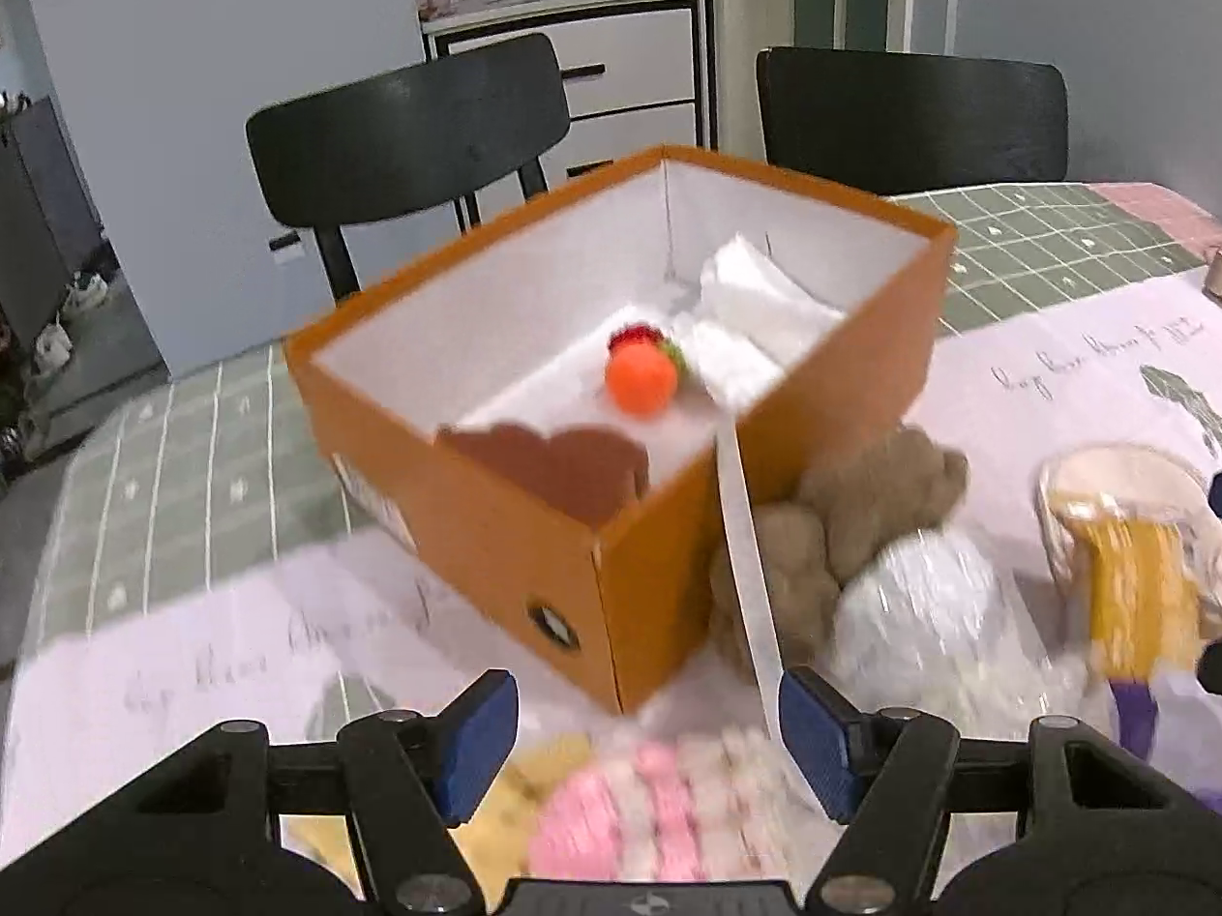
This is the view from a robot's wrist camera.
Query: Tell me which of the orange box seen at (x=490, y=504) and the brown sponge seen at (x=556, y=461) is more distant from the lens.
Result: brown sponge
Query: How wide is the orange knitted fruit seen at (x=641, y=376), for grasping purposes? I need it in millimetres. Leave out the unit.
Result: 43
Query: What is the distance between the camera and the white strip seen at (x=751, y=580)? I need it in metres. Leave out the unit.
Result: 0.25
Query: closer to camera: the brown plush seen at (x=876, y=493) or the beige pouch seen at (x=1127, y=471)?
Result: brown plush
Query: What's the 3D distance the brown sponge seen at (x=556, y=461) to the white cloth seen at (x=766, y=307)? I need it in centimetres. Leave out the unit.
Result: 16
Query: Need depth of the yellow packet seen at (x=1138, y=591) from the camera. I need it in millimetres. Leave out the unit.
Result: 263
